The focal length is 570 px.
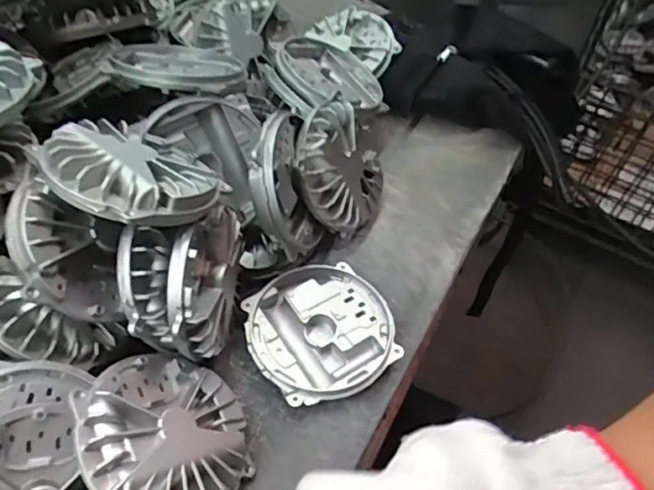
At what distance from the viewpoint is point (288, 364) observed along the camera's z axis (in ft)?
1.357

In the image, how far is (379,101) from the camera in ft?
1.814

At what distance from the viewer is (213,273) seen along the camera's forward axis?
0.395 meters

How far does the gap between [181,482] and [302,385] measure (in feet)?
0.347

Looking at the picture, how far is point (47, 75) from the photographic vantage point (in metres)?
0.488

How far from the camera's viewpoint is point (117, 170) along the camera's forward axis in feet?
1.101

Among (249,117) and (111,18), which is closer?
(249,117)

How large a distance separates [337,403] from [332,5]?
54.3cm

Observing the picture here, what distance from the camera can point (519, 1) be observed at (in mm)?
1140

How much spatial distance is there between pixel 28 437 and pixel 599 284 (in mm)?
1487

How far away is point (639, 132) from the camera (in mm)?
1277

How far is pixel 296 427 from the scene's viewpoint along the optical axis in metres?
0.404

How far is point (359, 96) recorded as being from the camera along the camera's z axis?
553 mm

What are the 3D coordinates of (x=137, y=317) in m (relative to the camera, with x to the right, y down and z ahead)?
(-0.117, 0.045, 0.350)

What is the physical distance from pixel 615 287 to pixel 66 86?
1449 millimetres

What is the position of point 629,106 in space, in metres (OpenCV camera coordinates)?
(0.683, -0.314, 1.283)

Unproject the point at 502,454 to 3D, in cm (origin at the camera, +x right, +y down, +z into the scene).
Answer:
(7.6, 9.1, 24.7)

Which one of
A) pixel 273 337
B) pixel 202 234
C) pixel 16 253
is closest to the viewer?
pixel 16 253

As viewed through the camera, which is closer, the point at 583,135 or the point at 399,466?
the point at 399,466

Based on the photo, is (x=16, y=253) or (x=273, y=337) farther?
(x=273, y=337)

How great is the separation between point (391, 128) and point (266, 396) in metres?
0.321

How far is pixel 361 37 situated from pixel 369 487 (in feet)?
1.733

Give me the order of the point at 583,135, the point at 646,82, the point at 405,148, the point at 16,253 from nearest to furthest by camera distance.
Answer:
the point at 16,253
the point at 405,148
the point at 583,135
the point at 646,82
